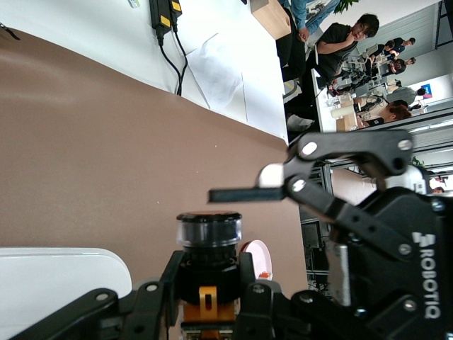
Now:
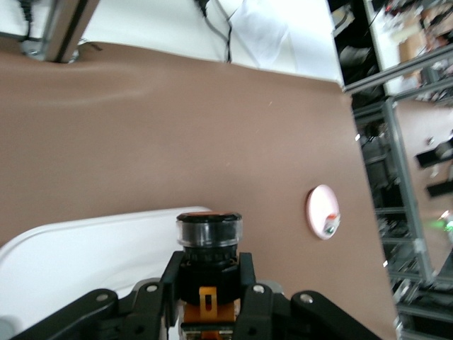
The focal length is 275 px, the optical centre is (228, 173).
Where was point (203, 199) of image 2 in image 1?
[118, 240]
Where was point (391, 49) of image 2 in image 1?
[330, 122]
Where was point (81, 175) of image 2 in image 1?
out of view
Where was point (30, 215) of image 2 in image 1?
out of view
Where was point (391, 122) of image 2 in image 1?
[327, 187]
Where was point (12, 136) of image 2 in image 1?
out of view
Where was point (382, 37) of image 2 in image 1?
[324, 110]
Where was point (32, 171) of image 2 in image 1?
out of view
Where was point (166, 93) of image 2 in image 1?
[97, 110]
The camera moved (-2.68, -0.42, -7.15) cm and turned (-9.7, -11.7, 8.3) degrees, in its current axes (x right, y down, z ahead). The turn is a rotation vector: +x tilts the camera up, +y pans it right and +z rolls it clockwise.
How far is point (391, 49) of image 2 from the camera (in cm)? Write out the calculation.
Match in image 1: (330, 122)
Lens distortion: small
Without the rotation = (330, 122) rotated by (9.7, 11.7, -8.3) degrees = (394, 42)
Shift in y = 42 - 49 = -7 px, too small to triangulate
Depth by eye ≈ 192.9 cm
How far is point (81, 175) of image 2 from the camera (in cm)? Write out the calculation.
Match in image 1: out of view, so can't triangulate
Depth by eye ≈ 48.9 cm
